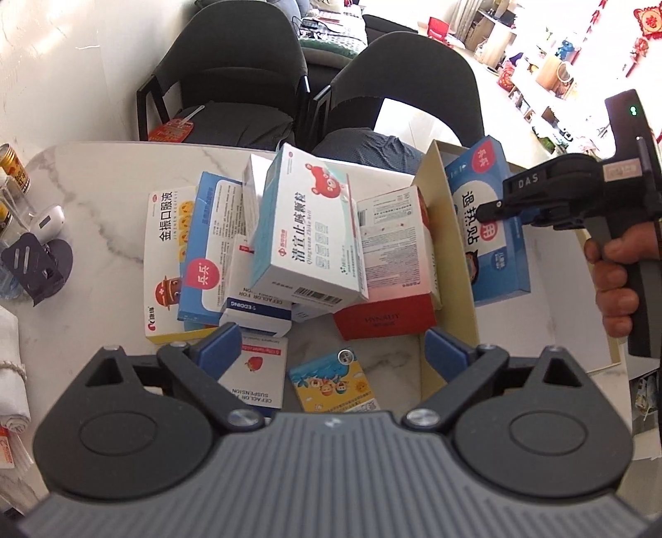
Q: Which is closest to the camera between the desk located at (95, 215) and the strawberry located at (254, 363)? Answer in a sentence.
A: Of the desk located at (95, 215) and the strawberry located at (254, 363), the one in front from the camera's view is the strawberry.
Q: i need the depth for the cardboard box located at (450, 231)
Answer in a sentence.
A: The camera's distance to the cardboard box located at (450, 231) comes out to 28.8cm.
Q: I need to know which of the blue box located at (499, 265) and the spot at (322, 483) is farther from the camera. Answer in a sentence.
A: Depth comparison of the blue box located at (499, 265) and the spot at (322, 483): the farther is the blue box located at (499, 265).
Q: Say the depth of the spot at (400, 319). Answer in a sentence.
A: The camera sees the spot at (400, 319) at a depth of 27.6cm.
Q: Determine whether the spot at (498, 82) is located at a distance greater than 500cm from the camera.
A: No.
